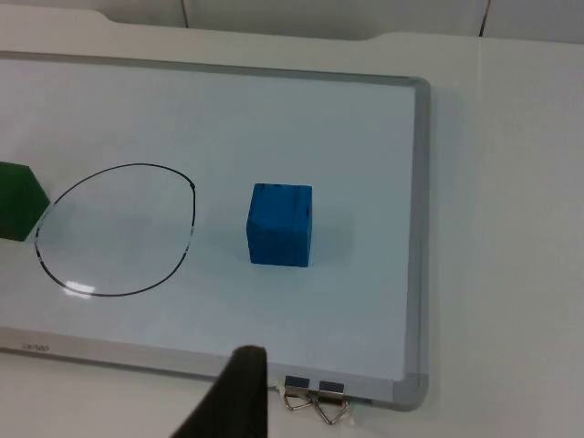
The true width of the blue cube at x=280, y=224 is 5.0 centimetres.
The distance between the camera and the worktop at x=511, y=182 comes out to 52.9 centimetres.
In this image, the depth of the green cube at x=18, y=200 is roughly 48.3 centimetres.
The camera depth at the blue cube at x=280, y=224 is 42.9 centimetres.
